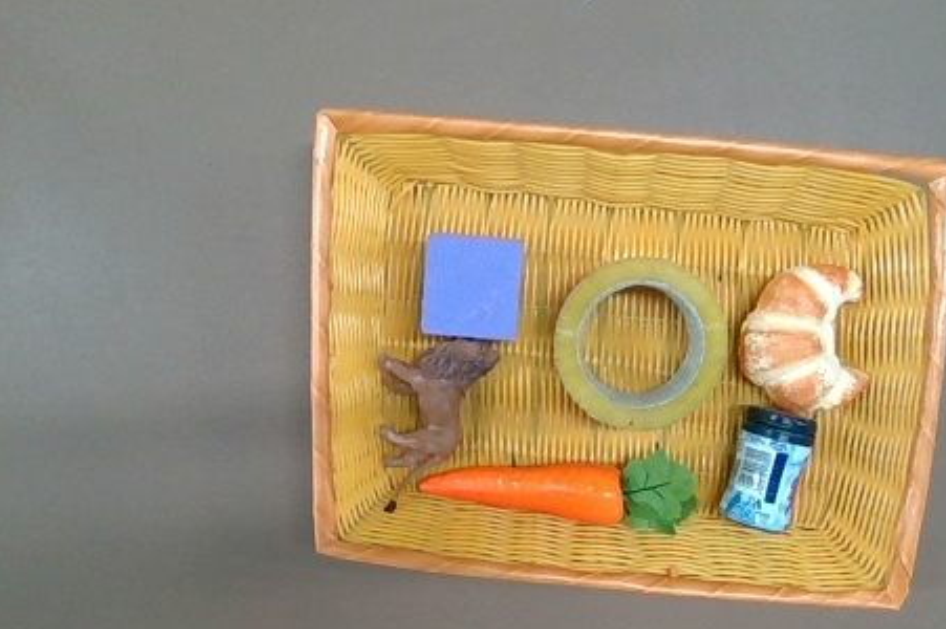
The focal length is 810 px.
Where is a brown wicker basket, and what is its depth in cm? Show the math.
Pixel: (737, 212)
Edges: (313, 336), (940, 385)
Size in pixels = sqrt((940 - 313)^2 + (385 - 336)^2) = 629 px
Physical size ≈ 39.4 cm
Distance = focal length * physical size / size in pixels = 810 * 39.4 / 629 = 50.7 cm
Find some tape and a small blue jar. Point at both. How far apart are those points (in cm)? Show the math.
Tape: at (653, 407), depth ≈ 53.1 cm
Small blue jar: at (775, 443), depth ≈ 53.4 cm
Gap in the image plane ≈ 8.4 cm
Depth gap = 53.4 - 53.1 = 0.3 cm
Total distance = sqrt(gap in the image plane^2 + depth gap^2) = sqrt(8.4^2 + 0.3^2) = 8.4 cm
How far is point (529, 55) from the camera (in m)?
0.541
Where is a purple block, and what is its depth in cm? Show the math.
Pixel: (473, 271)
Edges: (468, 336), (476, 238)
Size in pixels = sqrt((476 - 468)^2 + (336 - 238)^2) = 98 px
Physical size ≈ 6.1 cm
Distance = focal length * physical size / size in pixels = 810 * 6.1 / 98 = 50.4 cm
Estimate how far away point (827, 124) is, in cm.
54.3
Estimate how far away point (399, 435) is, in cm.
55.8
